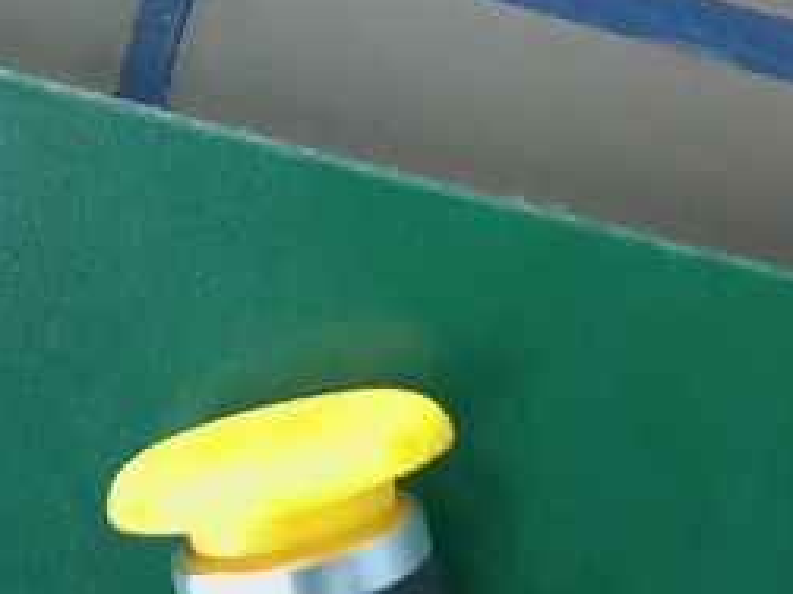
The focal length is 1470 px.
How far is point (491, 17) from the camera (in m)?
0.250
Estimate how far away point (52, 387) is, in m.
0.185
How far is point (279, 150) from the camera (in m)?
0.183
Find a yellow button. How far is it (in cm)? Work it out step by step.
Pixel: (282, 481)
Endpoints: (114, 525), (451, 441)
Size in pixels = √((451 − 114)² + (525 − 441)²) = 347 px
Actual size ≈ 4.1 cm
Depth = focal length × actual size / size in pixels = 1470 × 4.1 / 347 = 17.4 cm
